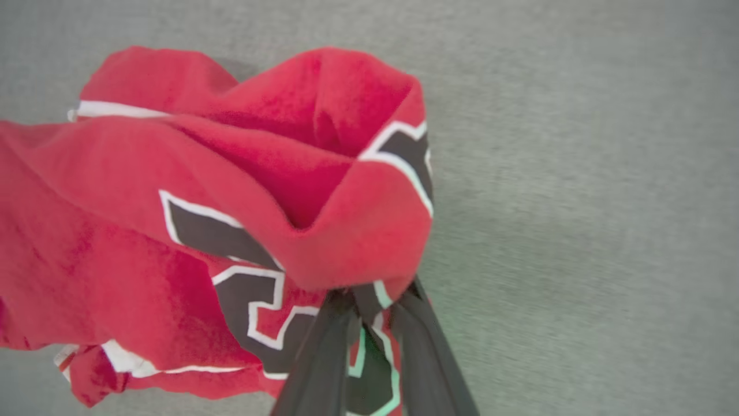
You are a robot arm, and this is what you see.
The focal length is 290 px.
What is the depth value of pixel (x=588, y=50)?
16.9 centimeters.
How long would a straight line from pixel (x=554, y=159) to pixel (x=608, y=63) be?
7.3 centimeters.
How far is pixel (x=451, y=110) located from pixel (x=547, y=149)?
5.9 centimeters.
Pixel (x=684, y=71) and pixel (x=660, y=144): distance?
5.6 centimeters.
What's the camera depth reading for pixel (x=451, y=110)?
16.3 centimeters.
Check whether the distance from the camera to pixel (x=547, y=149) is below 7 centimeters. (yes/no)
No.
Would you say pixel (x=608, y=63) lies more than 30 centimeters from where the camera is? (yes/no)
No.
depth of pixel (x=554, y=159)
16.0 centimeters.
